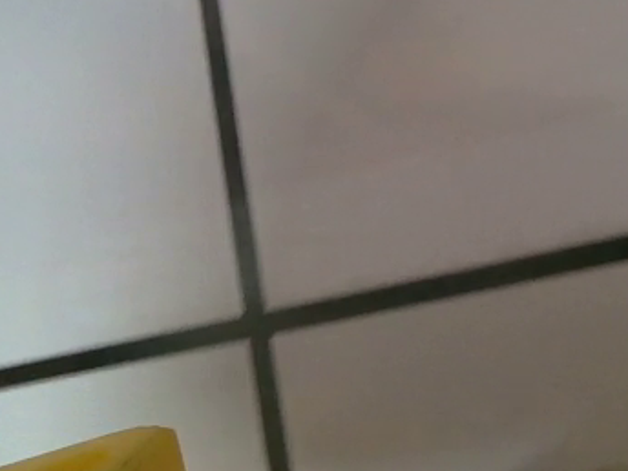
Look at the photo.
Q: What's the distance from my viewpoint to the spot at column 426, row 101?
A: 11.1 cm.
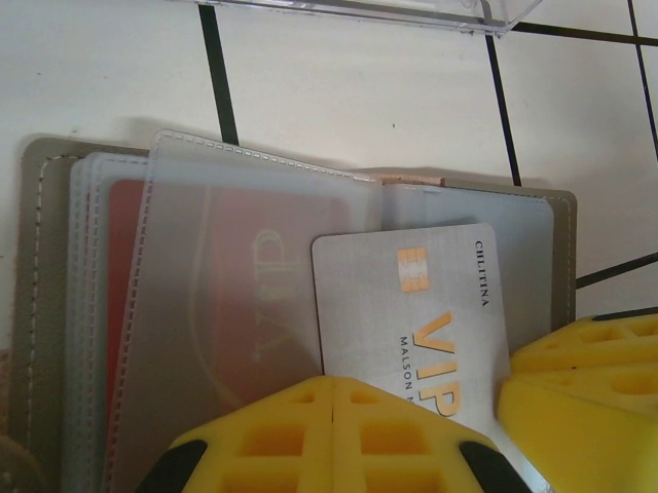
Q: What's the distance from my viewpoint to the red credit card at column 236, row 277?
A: 8.7 cm.
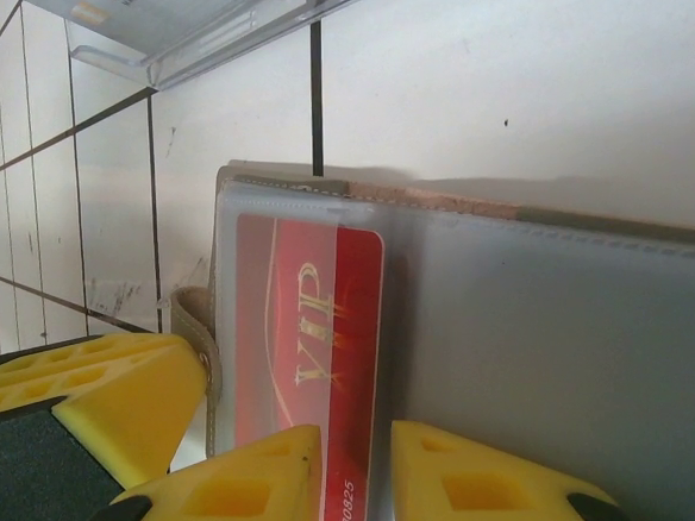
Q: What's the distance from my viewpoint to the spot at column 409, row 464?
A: 7.1 cm.
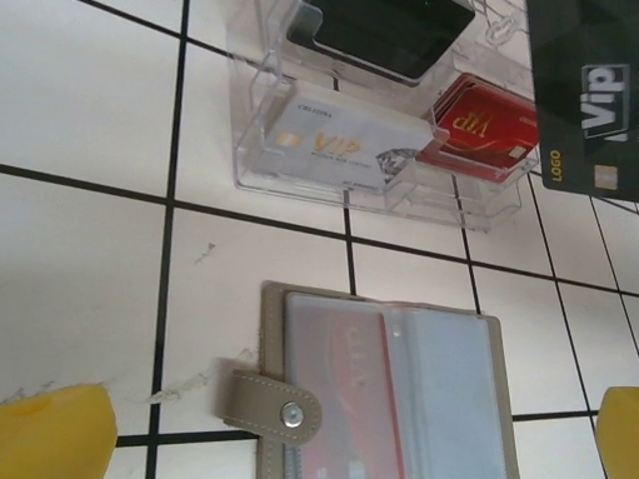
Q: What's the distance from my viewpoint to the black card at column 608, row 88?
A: 17.1 cm.
